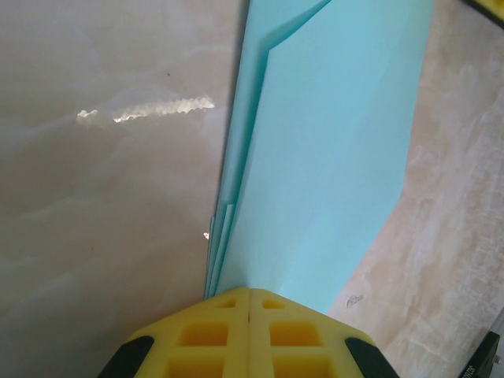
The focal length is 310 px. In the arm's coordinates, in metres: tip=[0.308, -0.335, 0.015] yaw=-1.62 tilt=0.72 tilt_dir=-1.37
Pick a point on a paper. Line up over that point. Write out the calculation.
Paper: pixel (320, 188)
Spot straight below the gripper: (244, 300)
Offset right in the picture ≈ 0.029 m
Offset up in the picture ≈ 0.031 m
Picture right, in the arm's axes = (cos(yaw), sin(yaw)) = (cos(-1.62), sin(-1.62)) = (-0.049, -0.999)
Picture up, in the arm's axes = (-sin(yaw), cos(yaw)) = (0.999, -0.049)
Move = offset right × picture right + offset up × picture up = 0.029 × (-0.049, -0.999) + 0.031 × (0.999, -0.049) = (0.030, -0.030) m
Goal = tip + move = (0.308, -0.335) + (0.030, -0.030) = (0.338, -0.365) m
Distance to move = √(0.030² + (-0.030)²) = 0.042 m
Lined up before the move (within 0.02 m)? 0.042 ≥ 0.02, so no
